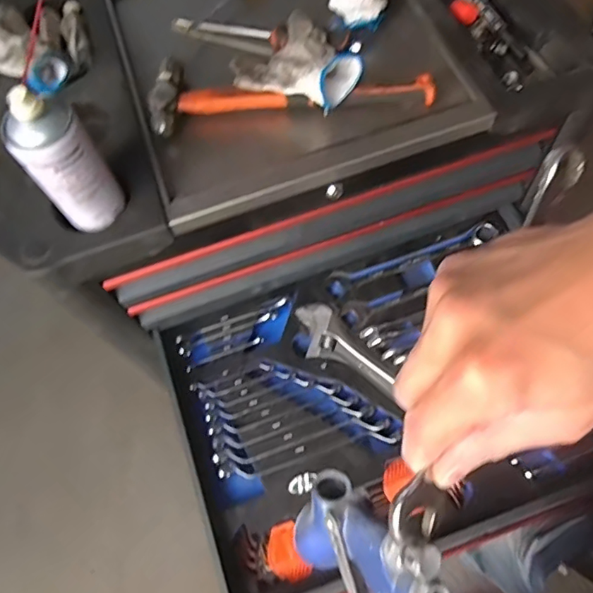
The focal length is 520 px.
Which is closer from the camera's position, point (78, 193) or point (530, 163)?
point (78, 193)

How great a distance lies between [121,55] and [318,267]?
37.9 cm

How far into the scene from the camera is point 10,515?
1.390 metres

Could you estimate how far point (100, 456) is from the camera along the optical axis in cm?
147.4

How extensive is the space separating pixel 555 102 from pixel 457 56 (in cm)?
12.4

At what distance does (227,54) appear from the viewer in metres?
0.683

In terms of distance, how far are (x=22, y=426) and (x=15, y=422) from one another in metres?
0.034

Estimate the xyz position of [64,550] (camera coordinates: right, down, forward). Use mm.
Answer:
(-605, 662, 1359)

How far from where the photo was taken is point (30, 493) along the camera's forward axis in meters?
1.412

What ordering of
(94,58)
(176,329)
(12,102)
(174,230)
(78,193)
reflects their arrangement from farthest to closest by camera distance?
(176,329), (94,58), (174,230), (78,193), (12,102)

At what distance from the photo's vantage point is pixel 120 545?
1.362 metres

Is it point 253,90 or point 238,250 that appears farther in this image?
point 238,250

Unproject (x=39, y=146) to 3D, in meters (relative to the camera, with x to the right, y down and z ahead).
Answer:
(-0.223, -0.130, 0.453)

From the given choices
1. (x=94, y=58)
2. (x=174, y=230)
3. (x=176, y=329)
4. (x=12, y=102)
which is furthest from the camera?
(x=176, y=329)

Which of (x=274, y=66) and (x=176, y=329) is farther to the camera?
(x=176, y=329)

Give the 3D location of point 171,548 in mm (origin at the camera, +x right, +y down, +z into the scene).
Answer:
(-324, 652, 1349)

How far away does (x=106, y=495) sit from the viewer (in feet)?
4.635

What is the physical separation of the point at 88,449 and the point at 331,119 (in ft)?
4.131

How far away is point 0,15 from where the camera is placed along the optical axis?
69.2cm

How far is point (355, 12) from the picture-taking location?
63.6 centimetres

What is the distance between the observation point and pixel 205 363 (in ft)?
2.507

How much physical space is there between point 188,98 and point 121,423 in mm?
1172

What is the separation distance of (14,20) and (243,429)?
62.4 centimetres
